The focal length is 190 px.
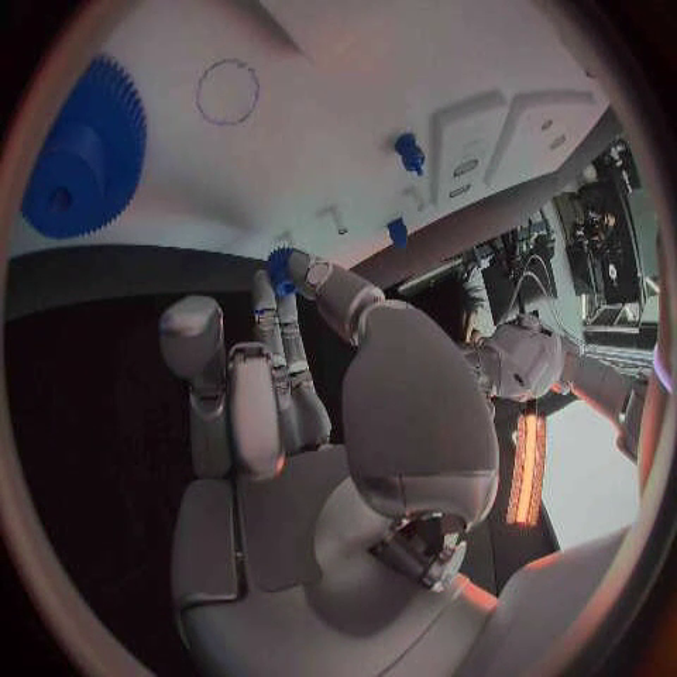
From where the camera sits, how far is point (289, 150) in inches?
3.00

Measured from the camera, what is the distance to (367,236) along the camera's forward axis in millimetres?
204

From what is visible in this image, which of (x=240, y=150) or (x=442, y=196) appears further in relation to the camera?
(x=442, y=196)

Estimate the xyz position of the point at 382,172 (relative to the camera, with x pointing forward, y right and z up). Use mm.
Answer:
(114, 35, 94)

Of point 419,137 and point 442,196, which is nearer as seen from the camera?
point 419,137

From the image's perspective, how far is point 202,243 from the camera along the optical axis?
105 millimetres

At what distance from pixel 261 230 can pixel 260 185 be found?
0.040 m

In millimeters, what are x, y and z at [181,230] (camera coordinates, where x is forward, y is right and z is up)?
(85, -91, 51)

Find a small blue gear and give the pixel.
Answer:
(281, 270)

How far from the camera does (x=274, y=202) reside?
10.6cm

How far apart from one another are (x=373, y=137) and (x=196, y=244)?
123 millimetres

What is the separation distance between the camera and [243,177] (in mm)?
78

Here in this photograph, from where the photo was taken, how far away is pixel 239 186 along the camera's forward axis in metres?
0.082

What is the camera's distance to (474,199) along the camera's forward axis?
0.183m

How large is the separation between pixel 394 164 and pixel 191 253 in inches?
5.97

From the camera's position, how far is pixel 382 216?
17.4 cm

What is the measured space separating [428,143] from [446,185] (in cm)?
5.7

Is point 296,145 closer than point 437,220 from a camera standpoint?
Yes
